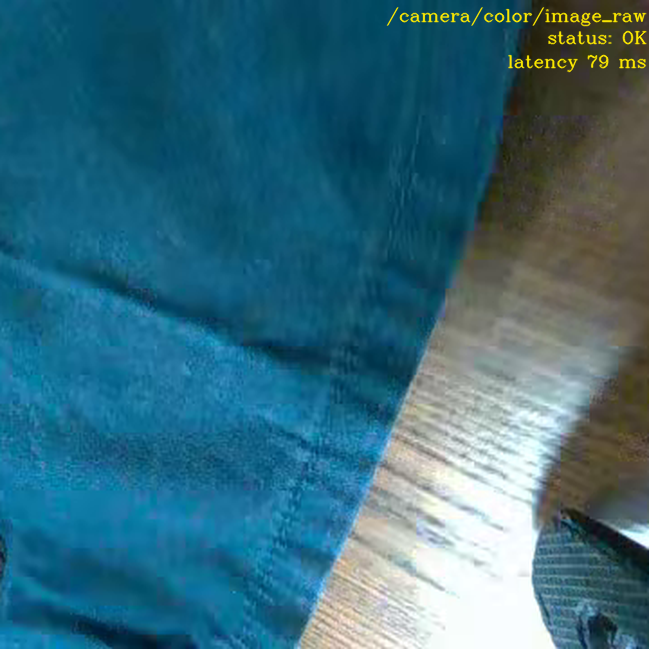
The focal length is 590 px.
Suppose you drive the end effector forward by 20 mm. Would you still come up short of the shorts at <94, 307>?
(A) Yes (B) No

A

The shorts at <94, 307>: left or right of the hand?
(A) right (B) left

B

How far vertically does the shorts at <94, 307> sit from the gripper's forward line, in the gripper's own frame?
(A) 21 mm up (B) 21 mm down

A

